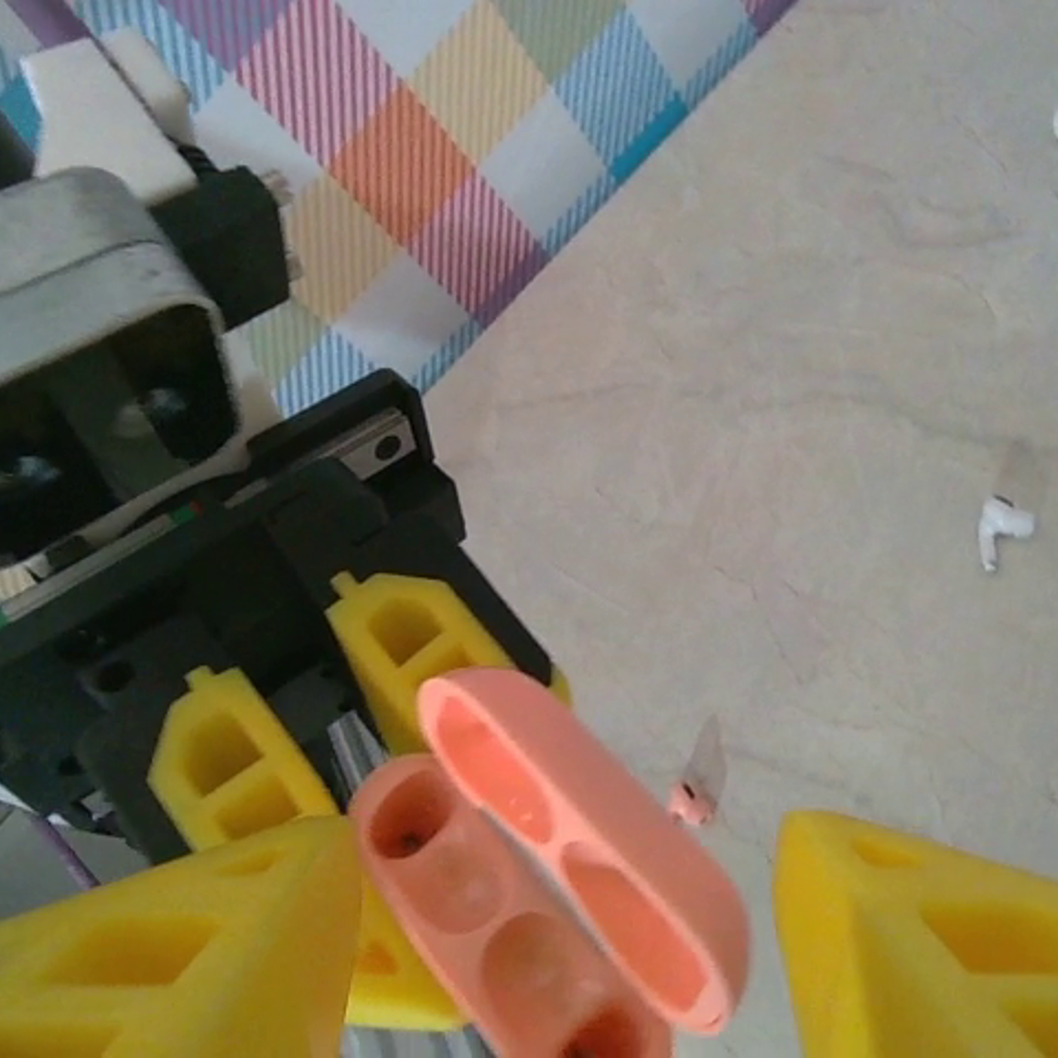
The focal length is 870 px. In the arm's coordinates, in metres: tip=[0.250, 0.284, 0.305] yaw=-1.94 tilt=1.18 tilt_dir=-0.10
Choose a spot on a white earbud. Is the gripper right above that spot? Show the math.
White earbud: at (1003, 519)
Spot straight below the gripper: (649, 897)
Error right in the image ~ 0.054 m
Error up in the image ~ 0.200 m
Image right, in the arm's axes = (cos(yaw), sin(yaw)) = (cos(-1.94), sin(-1.94)) = (-0.361, -0.933)
Image up, in the arm's axes = (-sin(yaw), cos(yaw)) = (0.933, -0.361)
Move = error right * image right + error up * image up = 0.054 * (-0.361, -0.933) + 0.200 * (0.933, -0.361) = (0.167, -0.123) m
Target = tip + move = (0.250, 0.284) + (0.167, -0.123) = (0.417, 0.161) m
Distance to move = sqrt(0.167**2 + (-0.123)**2) = 0.207 m
Lined up (within 0.02 m)? 0.207 >= 0.02, so no
